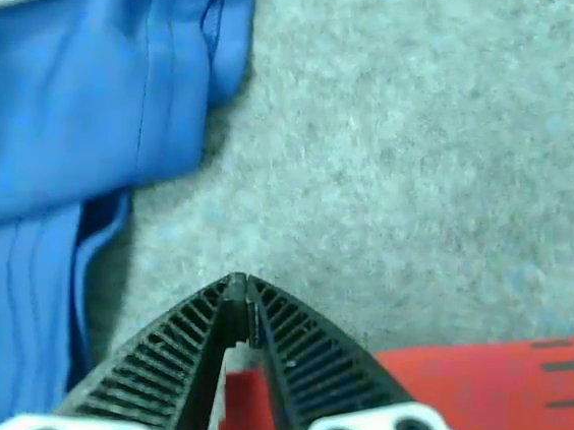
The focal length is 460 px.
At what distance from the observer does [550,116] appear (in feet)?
0.510

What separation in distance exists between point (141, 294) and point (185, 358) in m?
0.048

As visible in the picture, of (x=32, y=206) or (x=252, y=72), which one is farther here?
(x=252, y=72)

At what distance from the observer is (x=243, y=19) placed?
16.3 centimetres

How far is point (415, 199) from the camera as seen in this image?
14.6 centimetres

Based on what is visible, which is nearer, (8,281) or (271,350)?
(271,350)

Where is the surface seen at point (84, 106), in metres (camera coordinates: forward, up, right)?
(0.131, 0.031, -0.058)

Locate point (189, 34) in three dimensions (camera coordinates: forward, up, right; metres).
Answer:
(0.149, 0.059, -0.032)

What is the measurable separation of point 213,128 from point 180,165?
21 mm

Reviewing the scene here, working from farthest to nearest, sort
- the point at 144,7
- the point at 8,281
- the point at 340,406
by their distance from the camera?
the point at 144,7 > the point at 8,281 > the point at 340,406

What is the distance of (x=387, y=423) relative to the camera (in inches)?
2.99

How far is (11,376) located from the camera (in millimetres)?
124

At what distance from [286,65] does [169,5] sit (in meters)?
0.044

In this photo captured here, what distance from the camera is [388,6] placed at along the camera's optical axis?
168 millimetres

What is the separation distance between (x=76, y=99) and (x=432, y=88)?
0.113m

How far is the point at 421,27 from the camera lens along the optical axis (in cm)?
16.5

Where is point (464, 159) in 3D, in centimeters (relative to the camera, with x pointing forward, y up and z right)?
(15.1, 1.8, 5.6)

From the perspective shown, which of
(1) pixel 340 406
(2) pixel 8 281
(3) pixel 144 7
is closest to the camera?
(1) pixel 340 406

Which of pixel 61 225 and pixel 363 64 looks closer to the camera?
pixel 61 225

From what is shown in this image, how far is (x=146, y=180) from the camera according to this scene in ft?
0.449

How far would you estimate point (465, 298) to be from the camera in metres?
0.138

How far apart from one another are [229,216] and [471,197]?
0.247 feet
